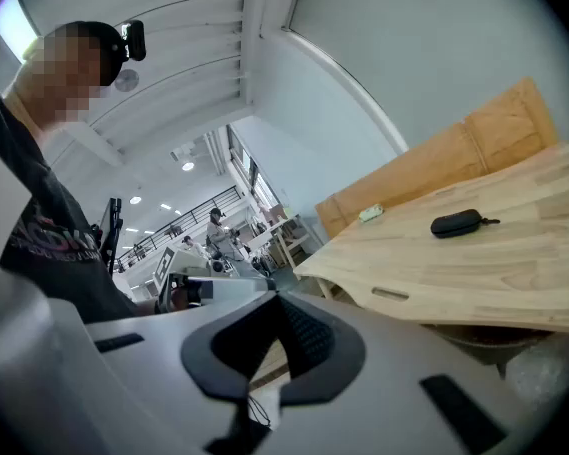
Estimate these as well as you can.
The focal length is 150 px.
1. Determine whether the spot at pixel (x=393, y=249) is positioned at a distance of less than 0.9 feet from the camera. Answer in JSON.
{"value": false}
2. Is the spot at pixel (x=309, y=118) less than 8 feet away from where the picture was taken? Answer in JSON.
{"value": true}
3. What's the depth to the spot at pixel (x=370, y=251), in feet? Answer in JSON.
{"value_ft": 2.0}
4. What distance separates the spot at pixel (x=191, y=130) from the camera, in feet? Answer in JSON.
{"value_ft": 5.0}
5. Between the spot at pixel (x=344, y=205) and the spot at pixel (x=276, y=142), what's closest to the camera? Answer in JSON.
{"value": "spot at pixel (x=344, y=205)"}
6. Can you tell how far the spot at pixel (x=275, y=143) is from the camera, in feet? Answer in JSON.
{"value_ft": 6.2}
